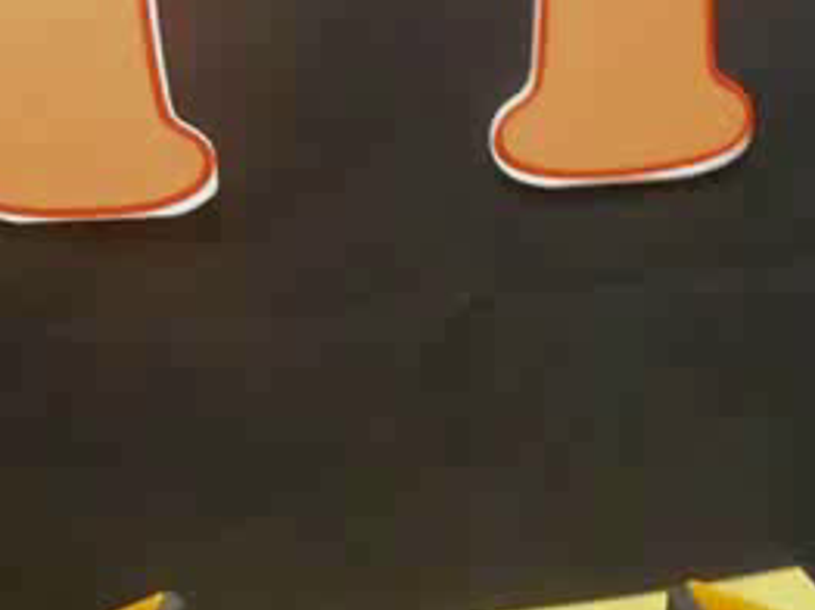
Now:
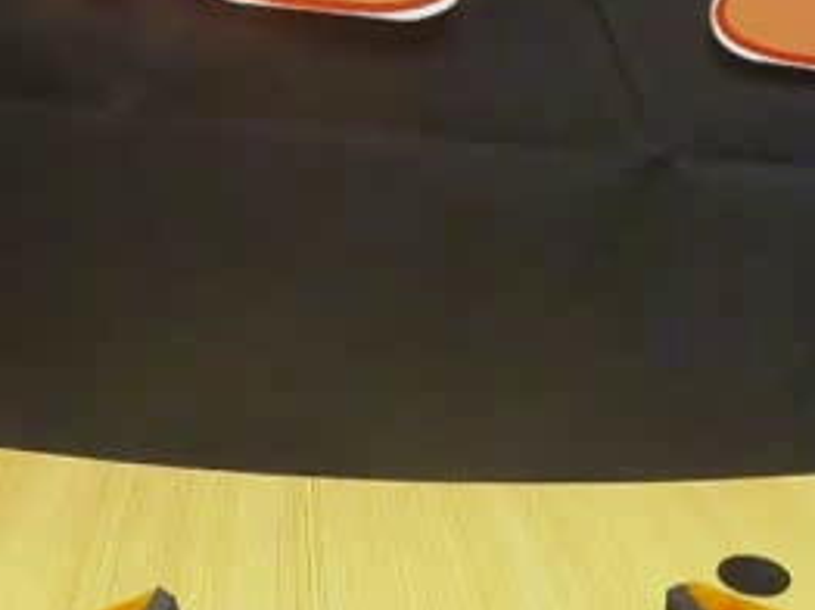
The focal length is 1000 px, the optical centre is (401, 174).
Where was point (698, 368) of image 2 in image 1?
[601, 493]
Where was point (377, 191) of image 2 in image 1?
[209, 370]
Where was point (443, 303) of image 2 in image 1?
[309, 465]
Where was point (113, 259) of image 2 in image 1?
out of view
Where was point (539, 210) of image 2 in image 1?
[375, 367]
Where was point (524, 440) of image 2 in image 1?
[439, 582]
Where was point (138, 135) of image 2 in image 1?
out of view
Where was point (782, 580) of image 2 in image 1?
out of view
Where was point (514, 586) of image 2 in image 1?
out of view
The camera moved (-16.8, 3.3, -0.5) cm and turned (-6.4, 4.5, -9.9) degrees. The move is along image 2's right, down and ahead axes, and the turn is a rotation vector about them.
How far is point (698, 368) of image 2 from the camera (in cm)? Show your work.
Same point in image 1: (601, 493)
Lens distortion: too large to triangulate
Estimated depth: about 69.4 cm
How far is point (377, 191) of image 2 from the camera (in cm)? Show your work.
Same point in image 1: (209, 370)
Lens distortion: too large to triangulate
Estimated depth: about 60.6 cm
